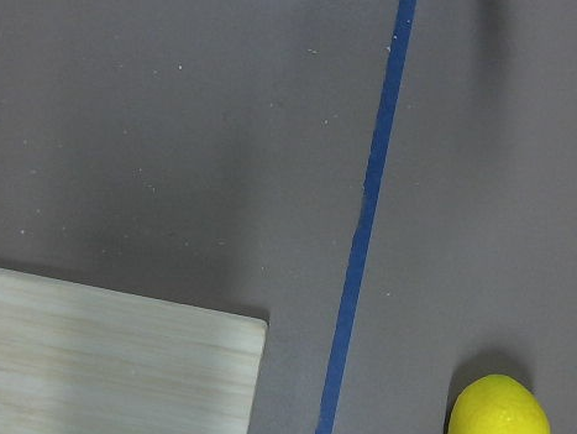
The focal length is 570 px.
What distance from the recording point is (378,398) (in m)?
0.34

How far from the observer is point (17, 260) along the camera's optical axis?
349mm

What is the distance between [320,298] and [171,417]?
109mm

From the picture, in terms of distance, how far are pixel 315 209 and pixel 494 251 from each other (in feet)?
0.36

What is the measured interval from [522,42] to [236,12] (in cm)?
16.8

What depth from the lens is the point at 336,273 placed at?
33.9 centimetres

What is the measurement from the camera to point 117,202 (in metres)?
0.34

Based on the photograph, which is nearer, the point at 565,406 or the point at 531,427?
the point at 531,427

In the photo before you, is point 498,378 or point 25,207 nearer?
point 498,378

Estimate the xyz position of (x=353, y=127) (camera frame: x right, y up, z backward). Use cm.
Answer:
(3.9, 5.2, -33.6)

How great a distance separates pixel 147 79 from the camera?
34.2 centimetres

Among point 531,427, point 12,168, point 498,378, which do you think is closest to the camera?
point 531,427

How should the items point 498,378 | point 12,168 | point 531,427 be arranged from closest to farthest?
point 531,427, point 498,378, point 12,168

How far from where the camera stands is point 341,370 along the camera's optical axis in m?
0.34

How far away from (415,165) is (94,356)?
21.6cm

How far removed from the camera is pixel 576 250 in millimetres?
331

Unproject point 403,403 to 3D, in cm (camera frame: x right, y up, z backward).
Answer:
(6.9, -11.2, -33.9)

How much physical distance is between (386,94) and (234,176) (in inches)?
4.00

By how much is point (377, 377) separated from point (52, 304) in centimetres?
19.3

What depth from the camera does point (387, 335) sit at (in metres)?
0.34

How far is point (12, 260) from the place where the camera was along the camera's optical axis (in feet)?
1.15

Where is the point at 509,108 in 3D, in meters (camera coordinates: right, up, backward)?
(0.130, 0.064, -0.330)

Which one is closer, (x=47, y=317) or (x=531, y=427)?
(x=531, y=427)
